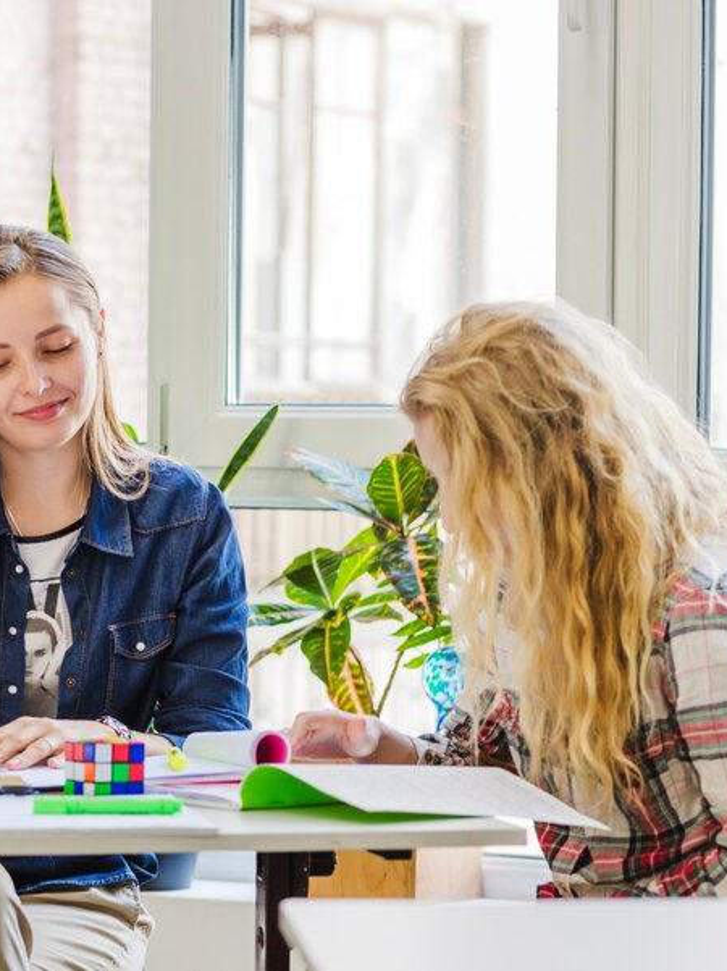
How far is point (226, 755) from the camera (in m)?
4.94
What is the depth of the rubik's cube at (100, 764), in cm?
465.2
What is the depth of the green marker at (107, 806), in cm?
455.2
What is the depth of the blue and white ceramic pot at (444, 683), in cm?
597.4
